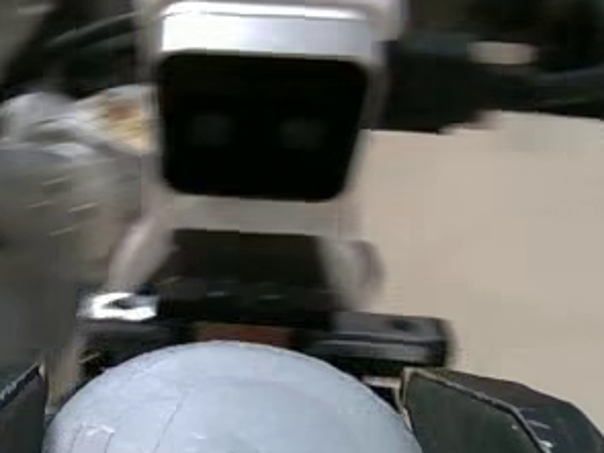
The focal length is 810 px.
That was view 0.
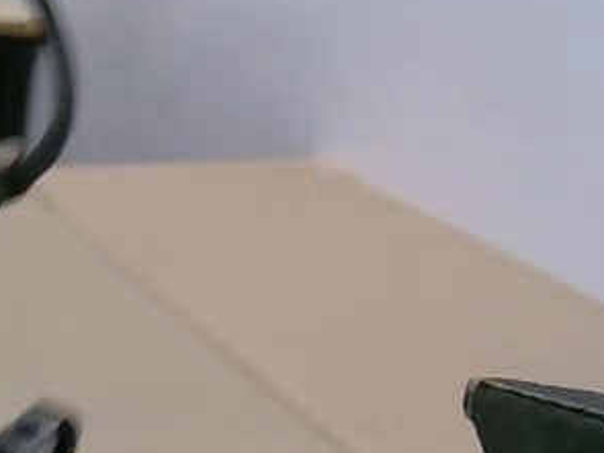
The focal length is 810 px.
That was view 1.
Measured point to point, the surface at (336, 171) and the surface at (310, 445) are 54.2 cm apart.
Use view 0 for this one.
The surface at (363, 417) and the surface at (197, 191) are 8.3 cm apart.
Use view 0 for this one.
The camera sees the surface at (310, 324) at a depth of 16.1 cm.
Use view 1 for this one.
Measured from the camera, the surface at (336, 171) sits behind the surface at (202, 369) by 47.1 cm.
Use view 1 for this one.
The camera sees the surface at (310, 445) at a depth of 41.4 cm.
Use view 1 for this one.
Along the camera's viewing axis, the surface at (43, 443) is 16.4 cm out.
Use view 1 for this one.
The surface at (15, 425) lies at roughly 17.1 cm from the camera.
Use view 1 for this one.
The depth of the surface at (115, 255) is 57.1 cm.
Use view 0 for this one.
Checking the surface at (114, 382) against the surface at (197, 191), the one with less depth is the surface at (114, 382).
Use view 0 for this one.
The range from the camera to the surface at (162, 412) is 9.2 cm.
